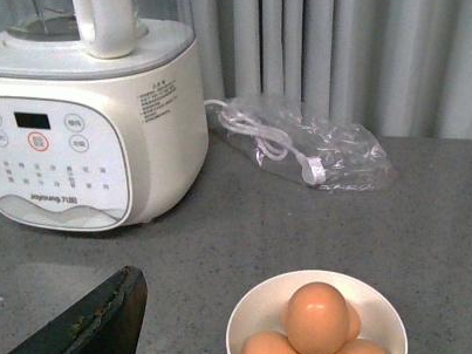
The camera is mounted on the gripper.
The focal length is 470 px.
To grasp the tan-brown egg at pixel [315, 318], the gripper must open about 0.044 m.
